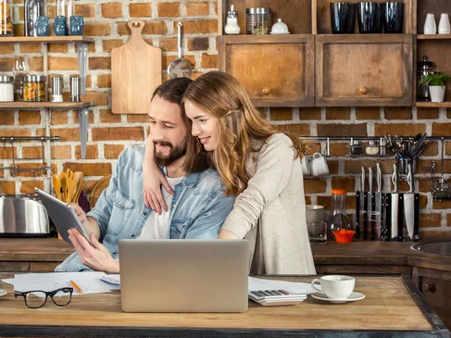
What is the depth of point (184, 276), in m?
2.111
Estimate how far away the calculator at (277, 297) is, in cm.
223.0
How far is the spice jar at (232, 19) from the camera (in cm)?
398.4
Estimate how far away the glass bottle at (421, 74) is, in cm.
405.1
